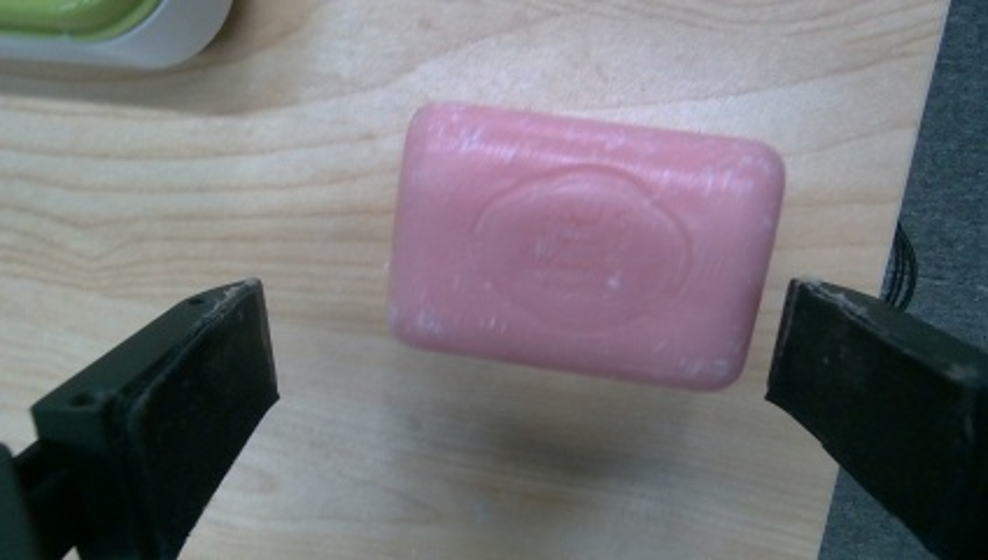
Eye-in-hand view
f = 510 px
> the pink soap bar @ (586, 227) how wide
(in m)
Close to 0.050 m.
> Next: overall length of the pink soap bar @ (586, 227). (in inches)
close to 2.9 in
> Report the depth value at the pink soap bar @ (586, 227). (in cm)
Looks like 9.9 cm.
